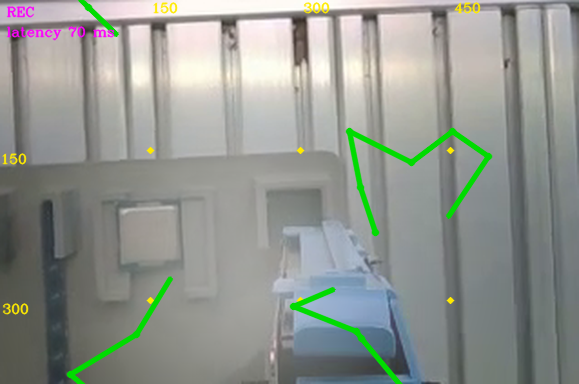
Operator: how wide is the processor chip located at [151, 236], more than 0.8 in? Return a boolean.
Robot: true
